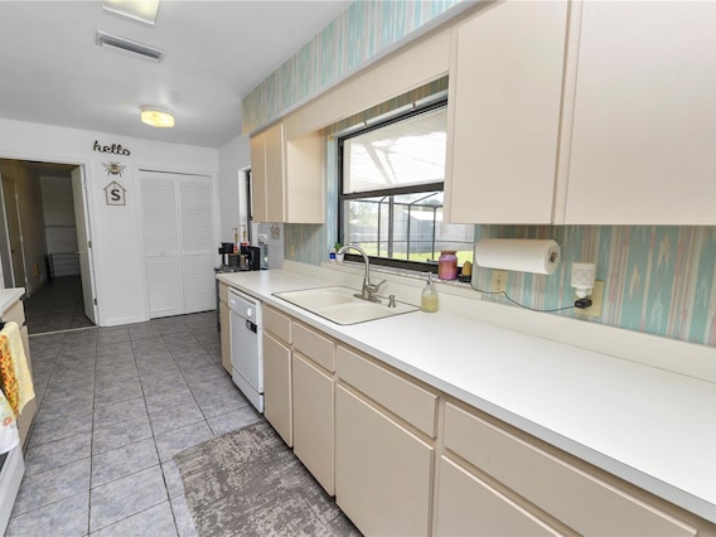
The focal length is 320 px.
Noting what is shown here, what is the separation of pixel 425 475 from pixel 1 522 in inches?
69.2

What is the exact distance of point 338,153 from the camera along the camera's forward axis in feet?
8.31

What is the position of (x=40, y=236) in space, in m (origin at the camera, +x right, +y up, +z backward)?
(-6.80, 0.69, -7.22)

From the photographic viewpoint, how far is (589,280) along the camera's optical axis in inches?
43.0

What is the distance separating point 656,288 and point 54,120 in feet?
17.0

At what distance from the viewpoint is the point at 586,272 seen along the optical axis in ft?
3.59

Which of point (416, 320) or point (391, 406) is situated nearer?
point (391, 406)

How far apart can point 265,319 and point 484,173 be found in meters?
1.51

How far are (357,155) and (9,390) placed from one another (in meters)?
2.24

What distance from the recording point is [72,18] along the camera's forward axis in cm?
183

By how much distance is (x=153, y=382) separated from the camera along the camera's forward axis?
9.12ft

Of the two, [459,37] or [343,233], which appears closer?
[459,37]

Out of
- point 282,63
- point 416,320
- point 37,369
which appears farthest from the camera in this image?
point 37,369

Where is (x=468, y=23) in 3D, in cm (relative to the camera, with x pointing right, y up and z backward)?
(38, 85, -111)

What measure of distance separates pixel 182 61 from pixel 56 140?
107 inches

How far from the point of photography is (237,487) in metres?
1.65

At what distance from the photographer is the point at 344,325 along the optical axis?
1.39 meters

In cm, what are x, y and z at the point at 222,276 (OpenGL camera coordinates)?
(-114, -7, -279)

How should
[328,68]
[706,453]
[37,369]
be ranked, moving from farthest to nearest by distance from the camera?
[37,369]
[328,68]
[706,453]

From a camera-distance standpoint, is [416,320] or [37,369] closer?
[416,320]

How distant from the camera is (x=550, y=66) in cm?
91

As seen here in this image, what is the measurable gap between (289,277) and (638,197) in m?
2.35

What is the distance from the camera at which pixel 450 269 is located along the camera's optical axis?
5.27 feet
